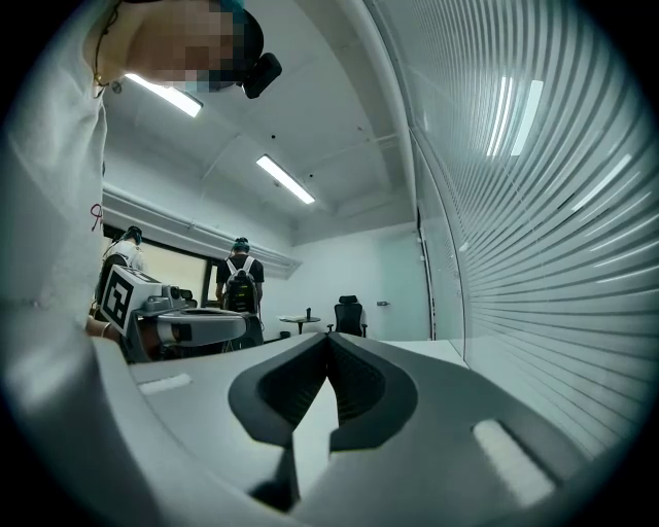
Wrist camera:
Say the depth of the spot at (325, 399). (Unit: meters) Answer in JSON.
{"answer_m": 0.42}
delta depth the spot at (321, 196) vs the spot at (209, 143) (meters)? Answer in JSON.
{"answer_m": 1.70}
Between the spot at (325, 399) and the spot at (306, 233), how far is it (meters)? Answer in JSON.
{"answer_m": 4.13}
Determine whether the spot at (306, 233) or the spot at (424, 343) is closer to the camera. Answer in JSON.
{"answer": "spot at (424, 343)"}
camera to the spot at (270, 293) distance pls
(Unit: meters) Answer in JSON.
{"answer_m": 3.79}
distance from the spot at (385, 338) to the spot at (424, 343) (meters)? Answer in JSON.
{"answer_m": 1.95}
